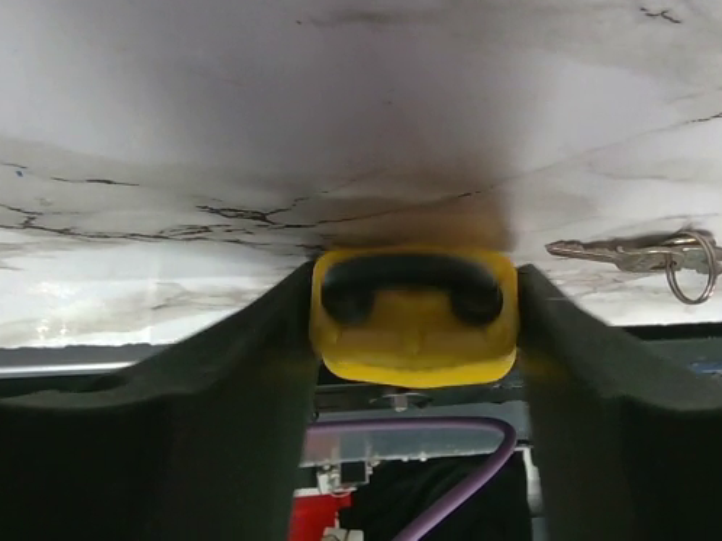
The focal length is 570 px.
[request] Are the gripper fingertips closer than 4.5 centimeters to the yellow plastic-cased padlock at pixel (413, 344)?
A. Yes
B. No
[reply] A
